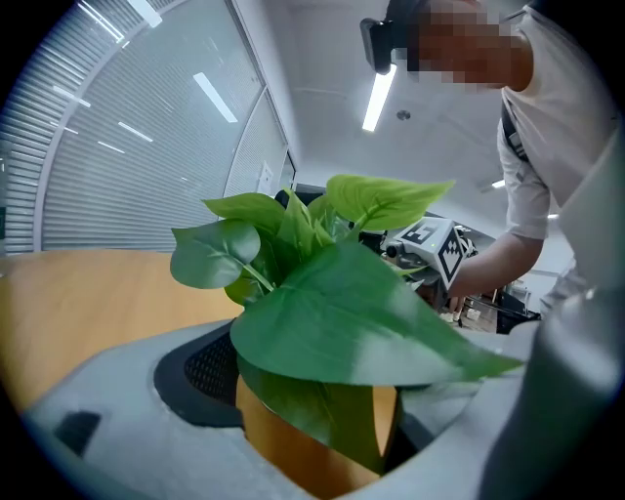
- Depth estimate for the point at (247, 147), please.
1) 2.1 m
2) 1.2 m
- 2)
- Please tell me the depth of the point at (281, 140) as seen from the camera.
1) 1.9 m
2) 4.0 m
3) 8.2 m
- 1)
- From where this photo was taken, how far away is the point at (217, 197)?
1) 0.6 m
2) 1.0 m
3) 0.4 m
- 2)
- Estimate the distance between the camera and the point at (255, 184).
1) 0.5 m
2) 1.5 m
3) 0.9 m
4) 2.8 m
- 2)
